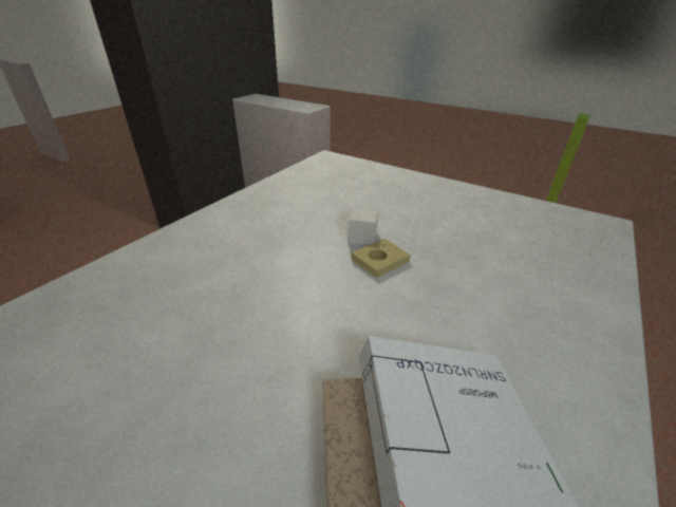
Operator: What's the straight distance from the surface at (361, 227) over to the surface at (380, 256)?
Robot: Approx. 2 inches.
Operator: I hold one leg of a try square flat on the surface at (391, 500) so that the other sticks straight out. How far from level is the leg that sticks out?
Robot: Approx. 16 deg.
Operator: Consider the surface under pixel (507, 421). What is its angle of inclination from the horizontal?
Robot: Approx. 16 deg.
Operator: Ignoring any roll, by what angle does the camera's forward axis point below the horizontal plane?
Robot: Approx. 35 deg.
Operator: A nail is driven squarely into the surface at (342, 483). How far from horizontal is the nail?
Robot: Approx. 90 deg.
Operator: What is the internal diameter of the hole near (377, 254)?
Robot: Approx. 1 inch.
